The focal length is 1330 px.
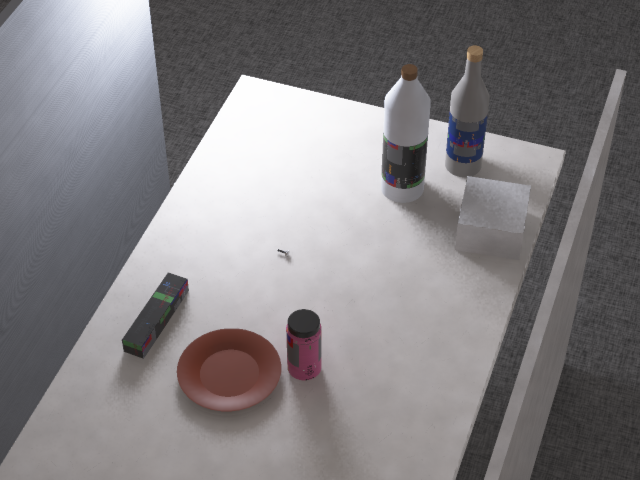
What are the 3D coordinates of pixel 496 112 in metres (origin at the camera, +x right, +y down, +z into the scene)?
(0.522, -0.377, 3.943)

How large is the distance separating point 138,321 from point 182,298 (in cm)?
11.3

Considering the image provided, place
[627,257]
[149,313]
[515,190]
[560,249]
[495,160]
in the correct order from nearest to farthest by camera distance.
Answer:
[560,249] < [149,313] < [515,190] < [495,160] < [627,257]

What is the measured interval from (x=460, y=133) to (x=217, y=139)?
523 millimetres

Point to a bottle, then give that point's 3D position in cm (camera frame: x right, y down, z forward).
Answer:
[405, 138], at (16.4, -19.5, 256.6)

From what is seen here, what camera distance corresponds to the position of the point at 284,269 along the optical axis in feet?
8.43

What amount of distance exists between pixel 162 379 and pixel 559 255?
2.412 ft

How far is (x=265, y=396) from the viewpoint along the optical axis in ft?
7.69

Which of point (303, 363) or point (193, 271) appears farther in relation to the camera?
point (193, 271)

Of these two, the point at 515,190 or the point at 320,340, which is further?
the point at 515,190

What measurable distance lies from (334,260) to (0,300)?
25.86 inches

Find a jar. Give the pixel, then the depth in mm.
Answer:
[304, 344], 2306 mm

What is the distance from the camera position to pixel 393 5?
4299 mm

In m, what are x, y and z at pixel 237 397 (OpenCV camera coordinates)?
(-0.146, 0.278, 2.354)

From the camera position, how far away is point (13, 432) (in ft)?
9.24

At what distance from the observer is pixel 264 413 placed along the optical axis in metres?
2.34

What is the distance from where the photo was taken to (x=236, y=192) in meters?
2.71

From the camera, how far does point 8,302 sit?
2.64m

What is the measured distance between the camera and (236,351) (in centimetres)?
242.8
